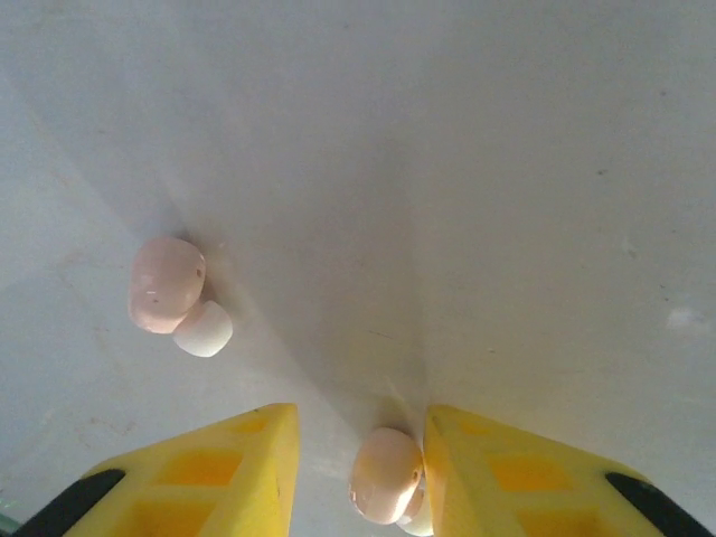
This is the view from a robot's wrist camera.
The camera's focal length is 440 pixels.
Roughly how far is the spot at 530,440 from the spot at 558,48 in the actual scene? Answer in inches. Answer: 2.4 in
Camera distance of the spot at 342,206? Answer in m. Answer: 0.077 m
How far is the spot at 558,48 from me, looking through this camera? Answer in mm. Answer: 56 mm
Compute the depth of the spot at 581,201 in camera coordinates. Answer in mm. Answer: 64 mm
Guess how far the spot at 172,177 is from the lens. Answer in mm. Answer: 87 mm
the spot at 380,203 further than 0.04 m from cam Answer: Yes
